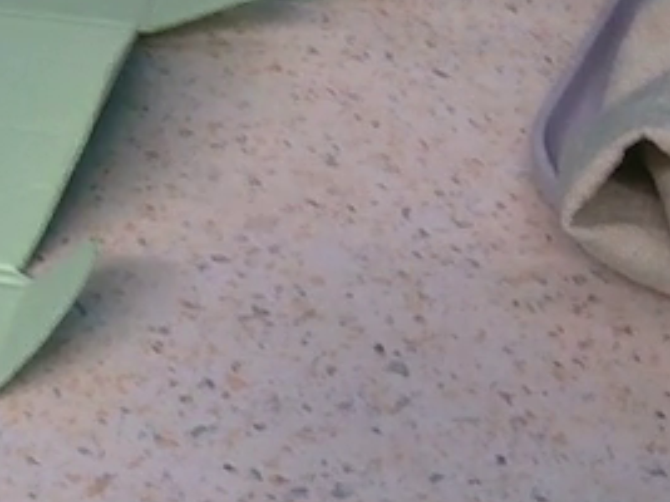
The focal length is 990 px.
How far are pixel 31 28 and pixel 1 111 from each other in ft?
0.142

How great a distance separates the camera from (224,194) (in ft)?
0.866

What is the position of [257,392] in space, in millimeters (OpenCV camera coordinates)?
(-17, 32, 217)

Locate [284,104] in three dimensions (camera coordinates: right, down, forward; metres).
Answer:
(-0.015, -0.042, 0.294)

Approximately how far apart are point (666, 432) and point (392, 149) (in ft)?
0.365

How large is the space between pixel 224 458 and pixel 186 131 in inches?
4.40

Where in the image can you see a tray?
(553,134)

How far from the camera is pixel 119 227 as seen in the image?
254 mm

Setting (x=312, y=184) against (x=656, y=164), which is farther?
(x=312, y=184)

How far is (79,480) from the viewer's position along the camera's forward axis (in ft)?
0.650

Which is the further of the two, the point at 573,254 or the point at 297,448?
the point at 573,254

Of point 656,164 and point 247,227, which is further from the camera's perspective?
point 247,227

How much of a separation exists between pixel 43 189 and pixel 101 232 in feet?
0.078

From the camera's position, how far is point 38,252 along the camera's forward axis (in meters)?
0.247

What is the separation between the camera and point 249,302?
23.6 centimetres

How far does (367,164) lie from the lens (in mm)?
275

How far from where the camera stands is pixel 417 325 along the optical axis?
233 mm

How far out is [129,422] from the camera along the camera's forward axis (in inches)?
8.25
